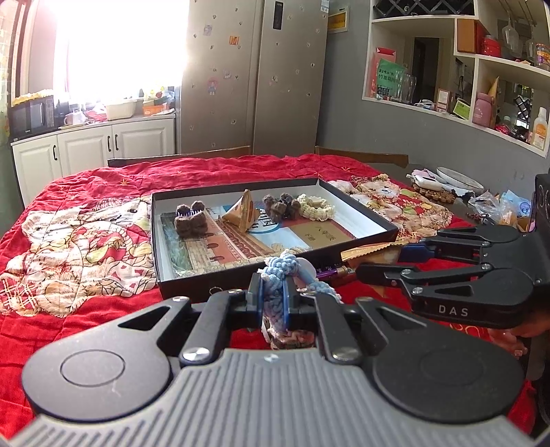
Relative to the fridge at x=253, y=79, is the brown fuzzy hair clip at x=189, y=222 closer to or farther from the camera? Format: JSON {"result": "closer"}
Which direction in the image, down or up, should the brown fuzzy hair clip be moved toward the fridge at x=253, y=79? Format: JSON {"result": "up"}
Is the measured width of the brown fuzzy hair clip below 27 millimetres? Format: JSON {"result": false}
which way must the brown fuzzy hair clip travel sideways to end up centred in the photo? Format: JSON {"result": "right"}
